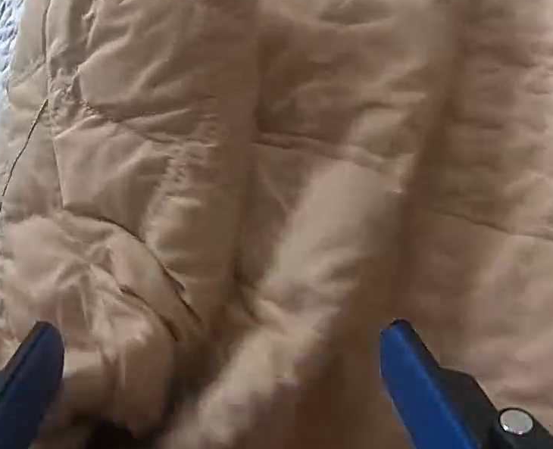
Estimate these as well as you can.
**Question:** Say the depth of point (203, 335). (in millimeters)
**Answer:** 145

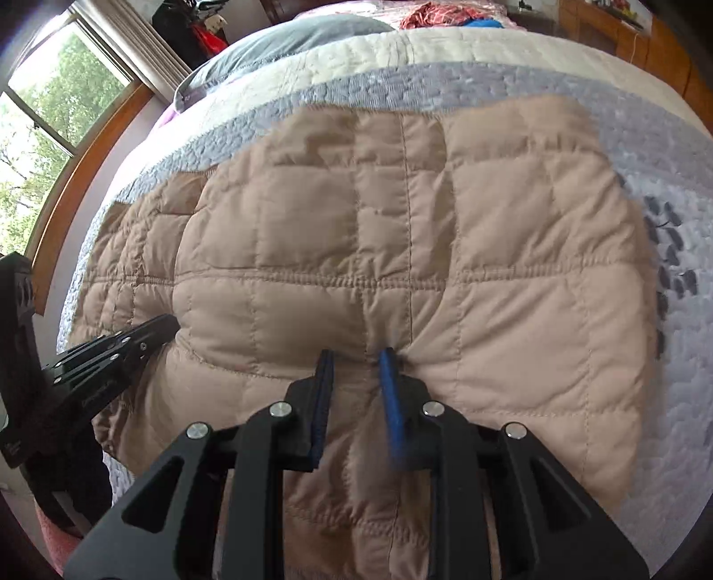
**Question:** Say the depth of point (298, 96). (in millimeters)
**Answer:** 250

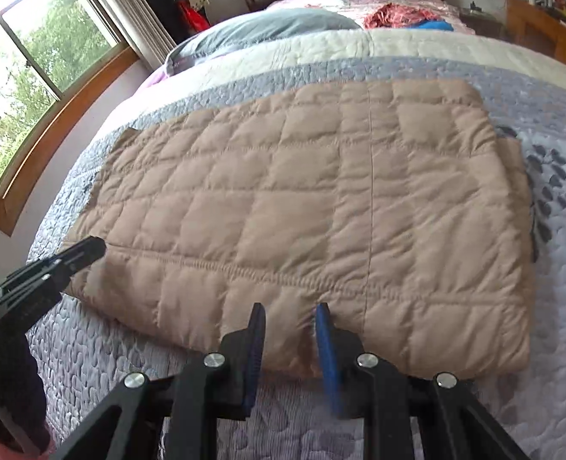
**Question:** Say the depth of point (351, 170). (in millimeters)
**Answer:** 169

